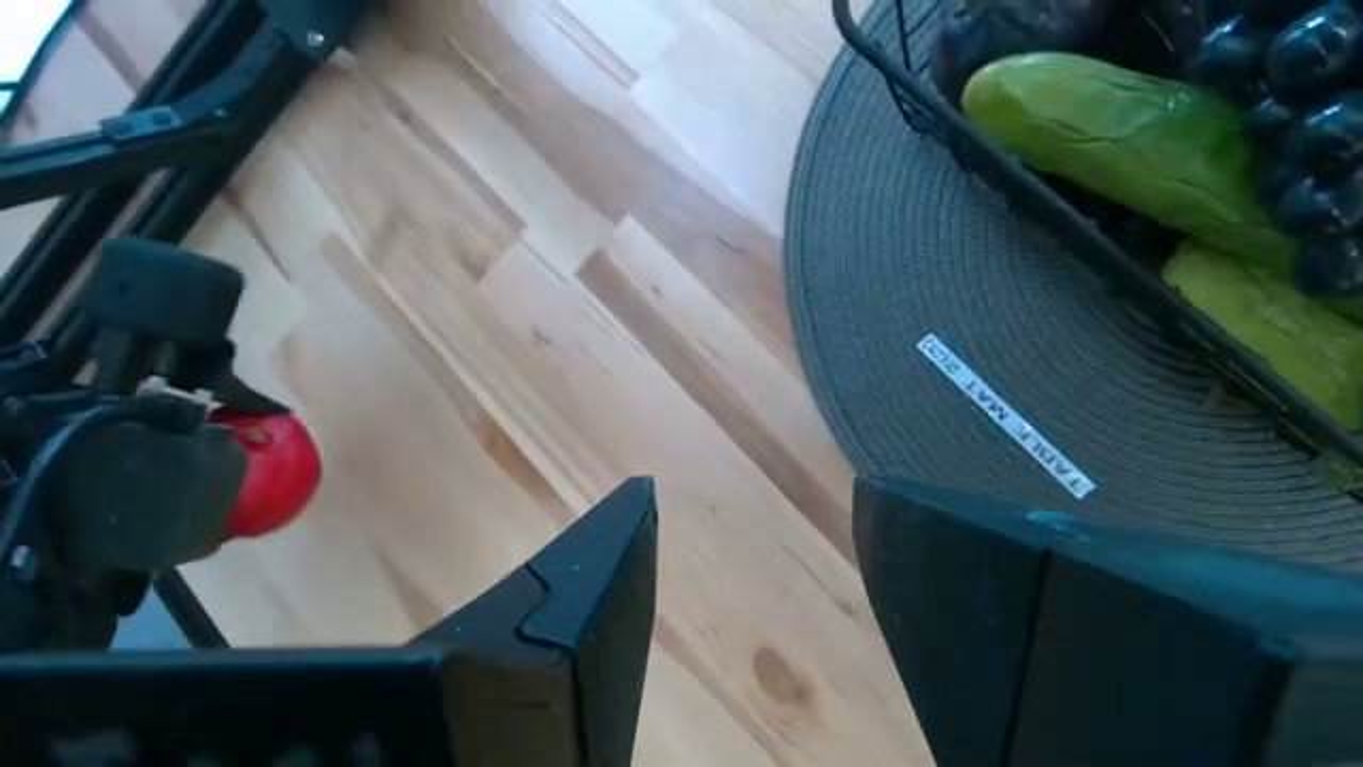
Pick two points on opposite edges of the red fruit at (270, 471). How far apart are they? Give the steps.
Physical size ≈ 5.3 cm
Edges: (262, 416), (279, 528)
Apparent size = sqrt((279 - 262)^2 + (528 - 416)^2) = 113 px
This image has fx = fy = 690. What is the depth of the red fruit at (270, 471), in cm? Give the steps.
Distance = focal length * physical size / apparent size = 690 * 5.3 / 113 = 32.4 cm
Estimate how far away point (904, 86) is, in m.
0.22
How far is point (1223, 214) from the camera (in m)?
0.20
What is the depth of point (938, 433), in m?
0.32
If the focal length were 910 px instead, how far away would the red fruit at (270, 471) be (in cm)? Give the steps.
Distance = focal length * physical size / apparent size = 910 * 5.3 / 113 = 42.7 cm
